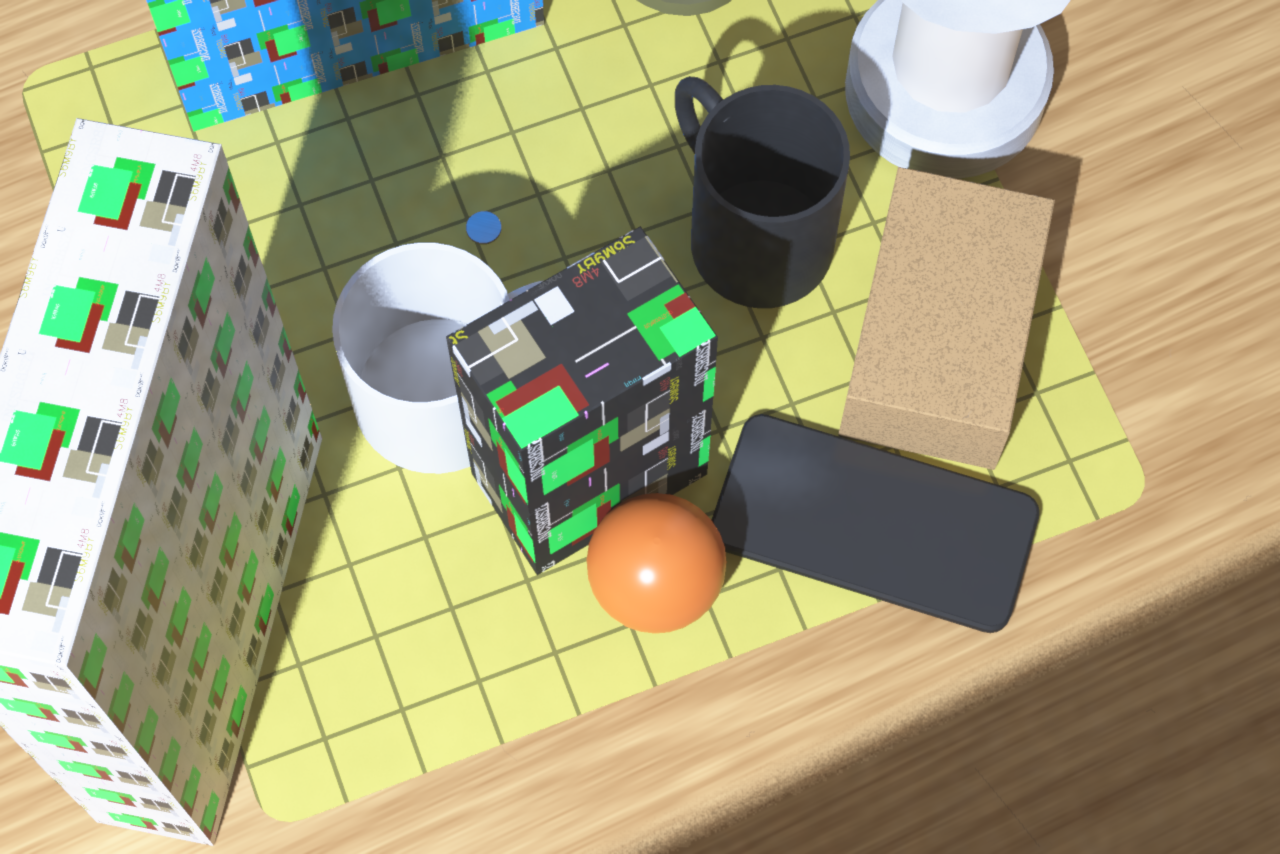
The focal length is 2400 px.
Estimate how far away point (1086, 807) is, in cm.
113.7
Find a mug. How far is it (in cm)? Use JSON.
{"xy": [767, 176], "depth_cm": 124.8}
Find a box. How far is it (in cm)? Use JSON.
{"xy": [144, 481], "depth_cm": 89.4}
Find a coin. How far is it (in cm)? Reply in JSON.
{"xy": [483, 227], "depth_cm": 124.5}
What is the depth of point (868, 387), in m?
1.157
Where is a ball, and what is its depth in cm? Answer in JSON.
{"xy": [656, 563], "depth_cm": 111.2}
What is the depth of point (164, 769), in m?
1.007
